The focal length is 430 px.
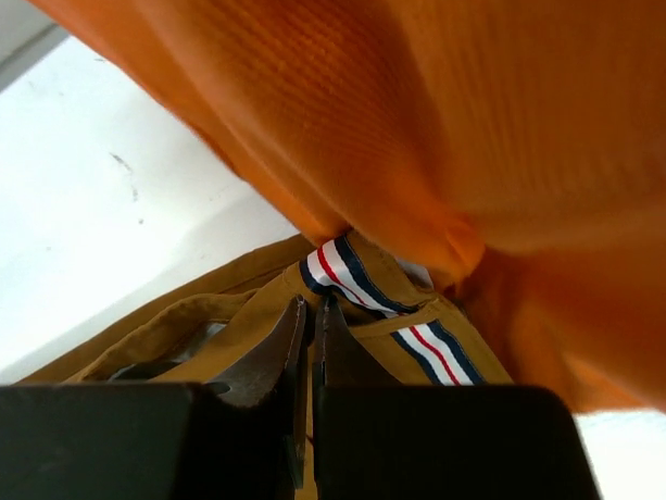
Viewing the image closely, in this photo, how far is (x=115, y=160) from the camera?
326 millimetres

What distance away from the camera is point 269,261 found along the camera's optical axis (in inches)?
11.20

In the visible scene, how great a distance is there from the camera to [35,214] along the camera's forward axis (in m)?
0.35

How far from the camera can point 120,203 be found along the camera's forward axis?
1.061 ft

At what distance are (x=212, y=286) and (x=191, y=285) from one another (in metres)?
0.02

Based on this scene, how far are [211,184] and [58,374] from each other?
0.613 ft

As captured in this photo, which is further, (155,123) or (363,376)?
(155,123)

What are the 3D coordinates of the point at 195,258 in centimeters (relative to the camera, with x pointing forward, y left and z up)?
(30.4, 9.8, -0.6)

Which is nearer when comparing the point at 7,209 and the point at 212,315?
the point at 212,315

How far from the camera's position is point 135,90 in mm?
324

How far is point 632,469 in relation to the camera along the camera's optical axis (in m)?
0.23

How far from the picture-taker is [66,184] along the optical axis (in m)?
0.34

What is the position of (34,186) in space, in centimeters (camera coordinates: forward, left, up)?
(34.7, 24.5, 5.2)

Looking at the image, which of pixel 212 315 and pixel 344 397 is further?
pixel 212 315

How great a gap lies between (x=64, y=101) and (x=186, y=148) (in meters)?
0.12

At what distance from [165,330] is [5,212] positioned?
19.4 cm

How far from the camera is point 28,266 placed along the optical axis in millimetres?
345

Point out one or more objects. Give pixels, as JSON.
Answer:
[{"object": "orange garment", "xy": [439, 116]}]
